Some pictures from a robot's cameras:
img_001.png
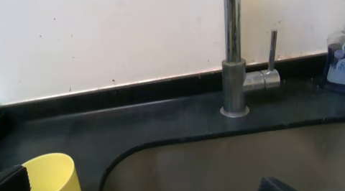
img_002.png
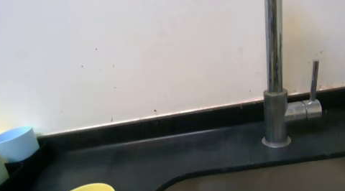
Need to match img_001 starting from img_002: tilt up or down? down
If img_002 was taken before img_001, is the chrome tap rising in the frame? yes
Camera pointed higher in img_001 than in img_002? no
